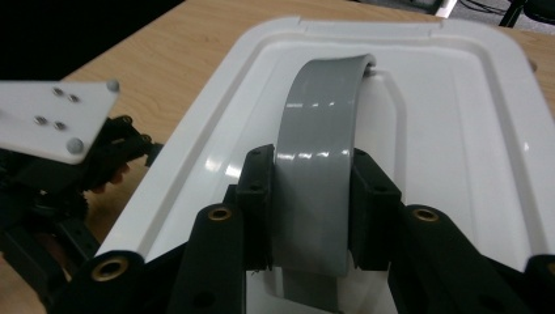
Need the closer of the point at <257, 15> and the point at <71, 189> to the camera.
The point at <71, 189>
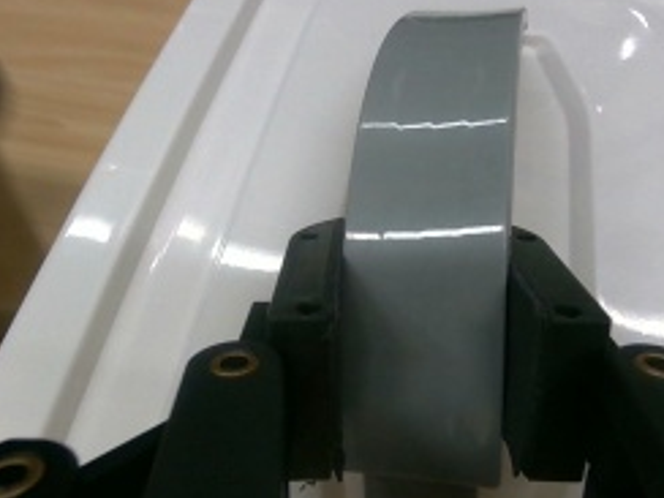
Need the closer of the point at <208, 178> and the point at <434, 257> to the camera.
The point at <434, 257>
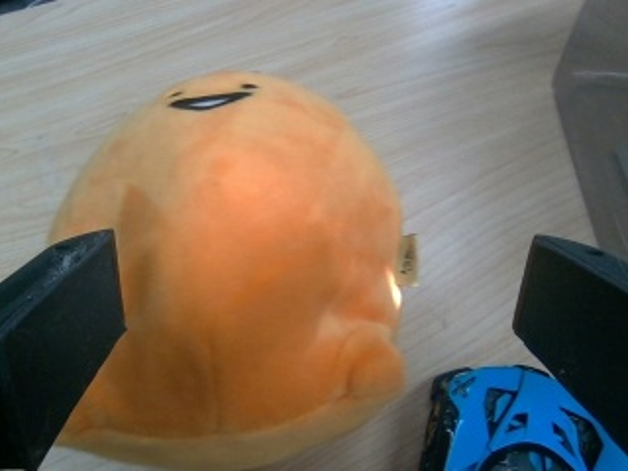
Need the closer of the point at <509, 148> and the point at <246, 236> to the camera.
The point at <246, 236>
